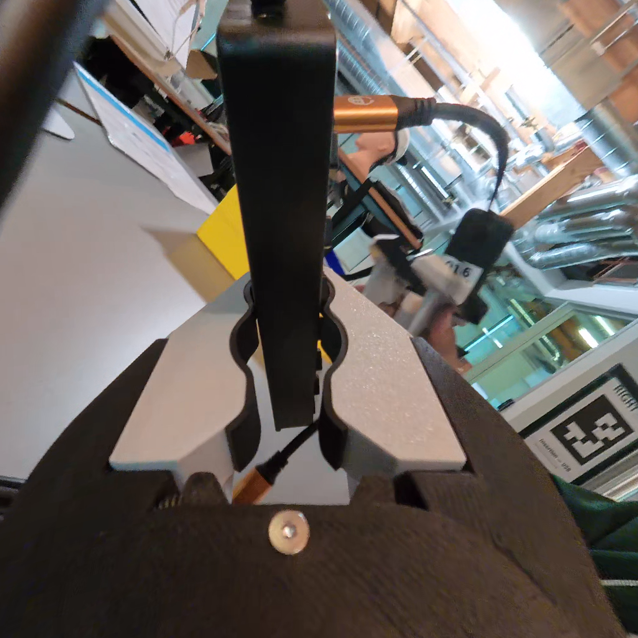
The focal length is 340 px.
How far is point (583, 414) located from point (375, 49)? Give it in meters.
5.1

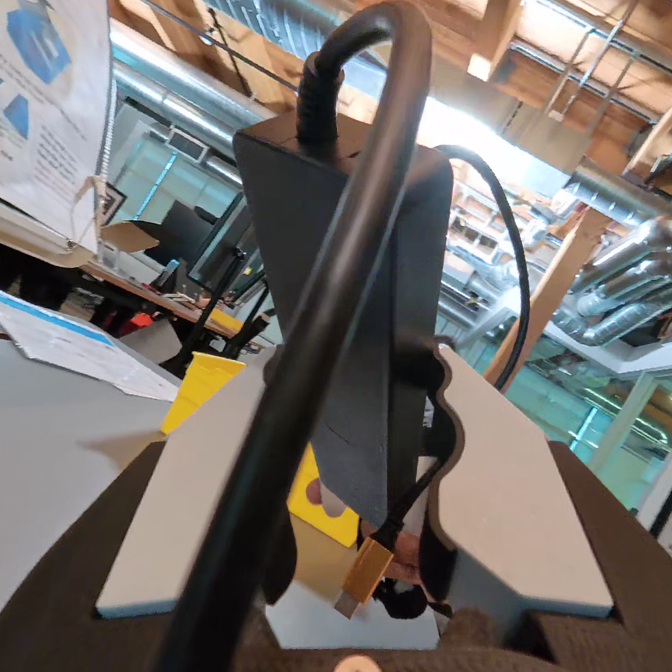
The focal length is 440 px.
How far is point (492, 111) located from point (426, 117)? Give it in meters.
0.4

